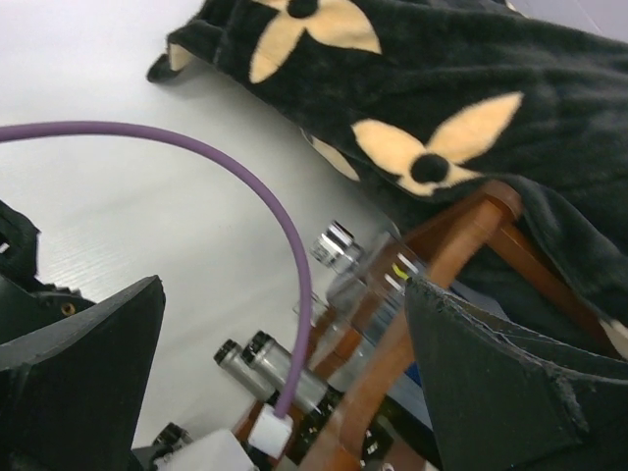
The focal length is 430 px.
How far from the camera would you say the spot at pixel (417, 239) is? Tell me briefly. Answer: Close to 378 mm.
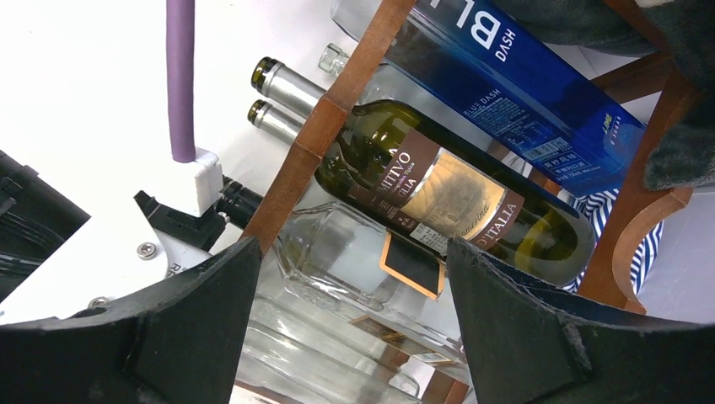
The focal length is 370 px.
How far from the camera would you say the spot at pixel (630, 94) is? Tell me briefly. Answer: Close to 318 mm.
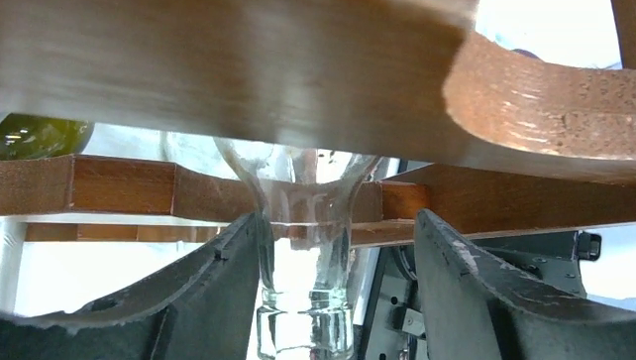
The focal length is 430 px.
How far from the camera would you say the spot at pixel (251, 302) is? Tell me briefly. Answer: Close to 129 mm.
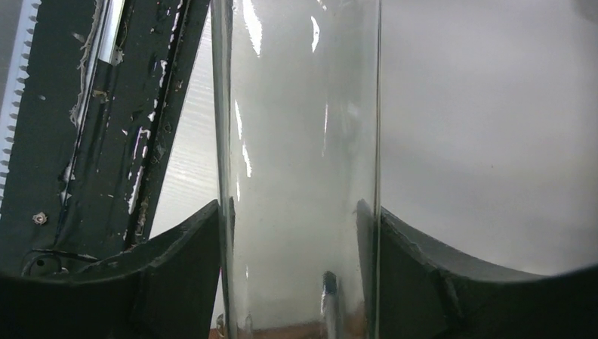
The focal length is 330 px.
How far from the camera would you say the spot at pixel (102, 203) is? Tell me briefly. Answer: Close to 308 mm.
